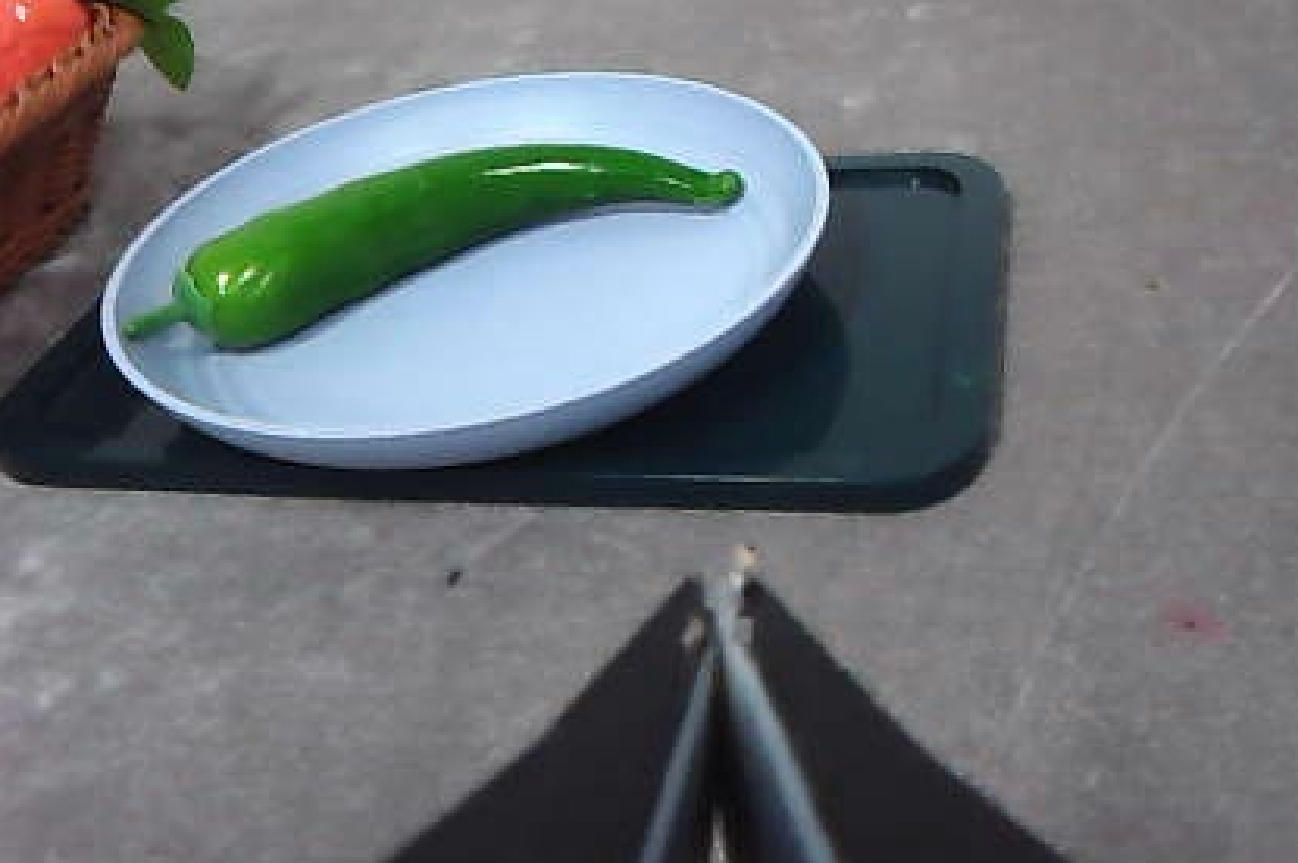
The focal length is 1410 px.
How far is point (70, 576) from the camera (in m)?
0.34
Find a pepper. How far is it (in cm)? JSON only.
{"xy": [301, 261], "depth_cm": 38.8}
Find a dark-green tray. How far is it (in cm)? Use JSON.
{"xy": [858, 401], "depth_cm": 34.9}
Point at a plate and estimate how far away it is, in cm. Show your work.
Pixel: (558, 329)
Opposite edges: (112, 361), (825, 183)
Size in pixels = √((825 - 112)² + (361 - 183)²) = 735 px
True size ≈ 19.1 cm
Depth = focal length × true size / size in pixels = 1410 × 19.1 / 735 = 36.6 cm
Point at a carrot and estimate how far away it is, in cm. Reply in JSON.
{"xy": [17, 20], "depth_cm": 45.5}
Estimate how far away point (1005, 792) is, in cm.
25.4
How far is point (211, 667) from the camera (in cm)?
30.5
